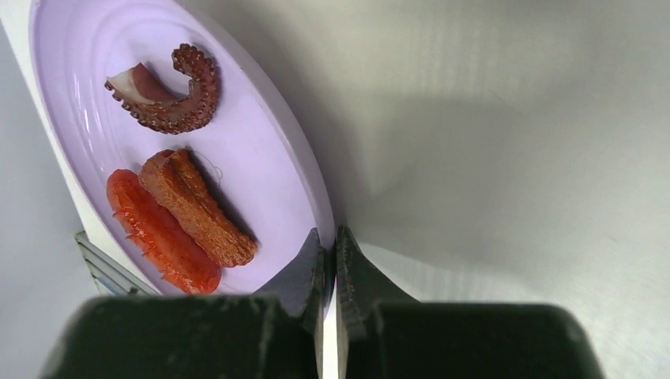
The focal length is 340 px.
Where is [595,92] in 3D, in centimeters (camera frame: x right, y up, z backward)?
(6.4, 2.5, -8.3)

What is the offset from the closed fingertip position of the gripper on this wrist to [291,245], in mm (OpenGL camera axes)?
(-20, -8, -15)

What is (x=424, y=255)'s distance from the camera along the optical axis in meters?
0.13

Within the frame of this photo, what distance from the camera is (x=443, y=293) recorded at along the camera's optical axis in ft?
0.43

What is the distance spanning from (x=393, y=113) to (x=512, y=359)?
0.318 feet

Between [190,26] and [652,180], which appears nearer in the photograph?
[652,180]

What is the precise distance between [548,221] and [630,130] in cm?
3.1

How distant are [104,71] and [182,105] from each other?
0.07 metres

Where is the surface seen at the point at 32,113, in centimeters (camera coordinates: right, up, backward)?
(-34.6, 9.1, -38.5)

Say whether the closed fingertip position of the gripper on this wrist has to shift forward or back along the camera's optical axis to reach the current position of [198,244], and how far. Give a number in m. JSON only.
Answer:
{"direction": "forward", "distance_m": 0.038}

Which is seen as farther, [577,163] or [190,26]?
[190,26]

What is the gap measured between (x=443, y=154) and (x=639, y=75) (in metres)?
0.05

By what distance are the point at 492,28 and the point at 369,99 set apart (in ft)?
0.14

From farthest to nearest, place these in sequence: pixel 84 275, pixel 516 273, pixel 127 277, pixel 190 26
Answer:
pixel 84 275 → pixel 127 277 → pixel 190 26 → pixel 516 273

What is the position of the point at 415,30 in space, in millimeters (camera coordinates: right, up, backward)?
(24, 49, -103)

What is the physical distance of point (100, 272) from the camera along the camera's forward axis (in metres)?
0.47

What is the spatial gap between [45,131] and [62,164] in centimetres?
5.8

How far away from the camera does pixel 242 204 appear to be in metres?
0.17

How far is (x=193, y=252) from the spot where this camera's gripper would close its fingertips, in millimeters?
90

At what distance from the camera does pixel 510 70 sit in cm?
9.2

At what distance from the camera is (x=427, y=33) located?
0.332 ft

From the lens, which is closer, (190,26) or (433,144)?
(433,144)

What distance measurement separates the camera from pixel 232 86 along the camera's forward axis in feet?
0.46

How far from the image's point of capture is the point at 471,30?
9.4cm

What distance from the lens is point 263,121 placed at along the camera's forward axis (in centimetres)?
14.1

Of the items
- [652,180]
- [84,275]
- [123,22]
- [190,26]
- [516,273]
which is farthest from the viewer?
[84,275]

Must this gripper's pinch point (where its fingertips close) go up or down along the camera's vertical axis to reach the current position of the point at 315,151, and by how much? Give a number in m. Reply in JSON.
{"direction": "up", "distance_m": 0.035}
